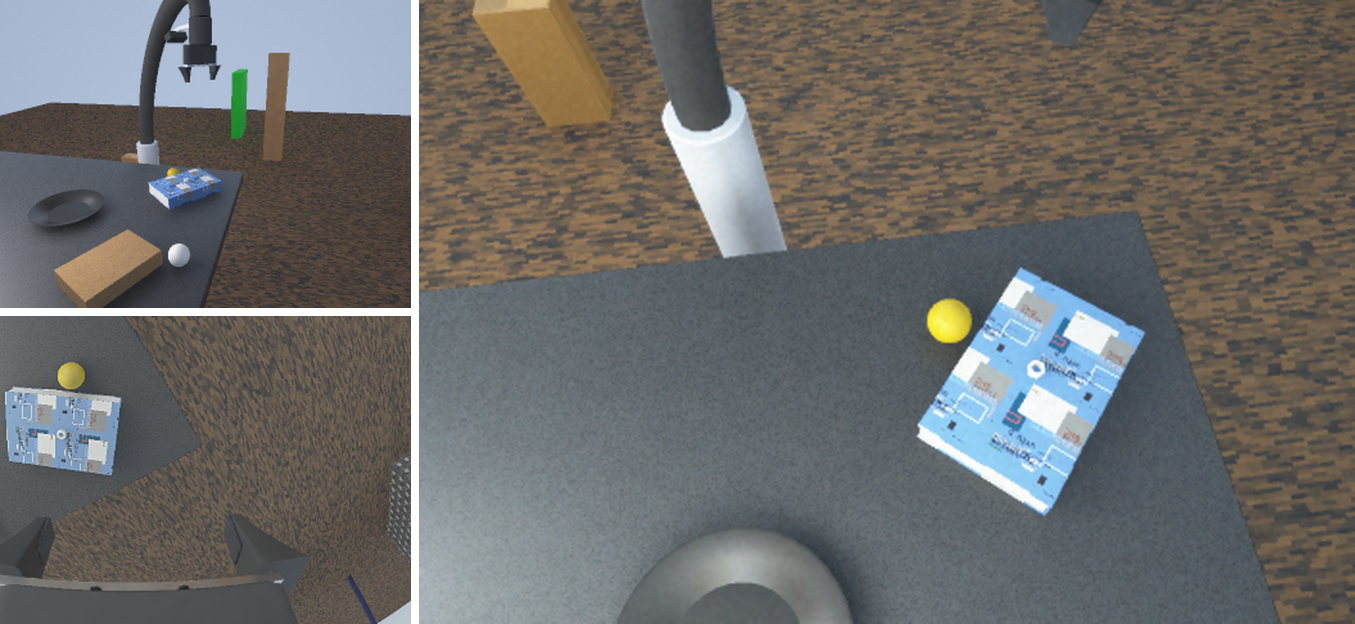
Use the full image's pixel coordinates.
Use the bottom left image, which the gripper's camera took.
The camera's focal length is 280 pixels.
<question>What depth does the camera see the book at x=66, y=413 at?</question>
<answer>That's 0.361 meters.</answer>
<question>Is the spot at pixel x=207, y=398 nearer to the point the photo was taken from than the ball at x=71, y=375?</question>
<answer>No</answer>
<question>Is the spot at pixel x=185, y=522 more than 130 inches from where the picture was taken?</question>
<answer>No</answer>
